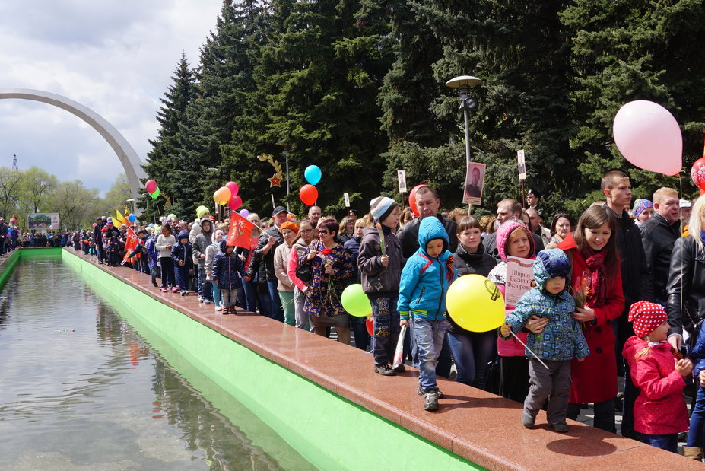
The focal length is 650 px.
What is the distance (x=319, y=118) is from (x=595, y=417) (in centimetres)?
2835

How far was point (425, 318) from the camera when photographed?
4.92m

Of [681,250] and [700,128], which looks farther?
[700,128]

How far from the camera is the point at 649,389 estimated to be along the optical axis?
13.5 ft

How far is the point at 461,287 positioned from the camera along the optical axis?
4470mm

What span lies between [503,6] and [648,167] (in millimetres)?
14902

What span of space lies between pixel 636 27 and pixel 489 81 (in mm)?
5226

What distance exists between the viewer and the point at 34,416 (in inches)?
292

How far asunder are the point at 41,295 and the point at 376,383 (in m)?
19.1

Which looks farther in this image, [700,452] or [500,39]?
[500,39]

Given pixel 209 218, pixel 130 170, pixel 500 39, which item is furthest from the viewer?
pixel 130 170

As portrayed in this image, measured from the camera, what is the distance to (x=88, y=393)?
27.6ft

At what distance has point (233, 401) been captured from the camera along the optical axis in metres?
7.96

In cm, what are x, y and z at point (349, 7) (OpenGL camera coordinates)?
(-16, 1146, -3251)

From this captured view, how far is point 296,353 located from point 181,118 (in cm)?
5377

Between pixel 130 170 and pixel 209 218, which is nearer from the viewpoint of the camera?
pixel 209 218

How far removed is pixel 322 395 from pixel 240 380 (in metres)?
2.66

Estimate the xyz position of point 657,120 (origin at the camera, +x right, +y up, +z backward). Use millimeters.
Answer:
(2428, 915, -5151)

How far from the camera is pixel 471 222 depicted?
17.5 ft

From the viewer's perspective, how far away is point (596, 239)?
427 centimetres

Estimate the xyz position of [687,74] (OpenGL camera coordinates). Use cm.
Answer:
(801, 386, -1544)

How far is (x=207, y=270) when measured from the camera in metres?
11.1

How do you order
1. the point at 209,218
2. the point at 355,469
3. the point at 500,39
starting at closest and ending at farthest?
the point at 355,469, the point at 209,218, the point at 500,39
